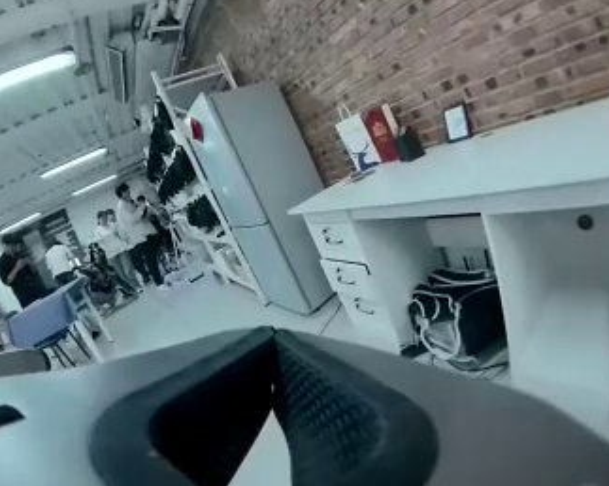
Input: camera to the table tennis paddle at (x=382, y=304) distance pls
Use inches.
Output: No table tennis paddle in view, so I can't say.
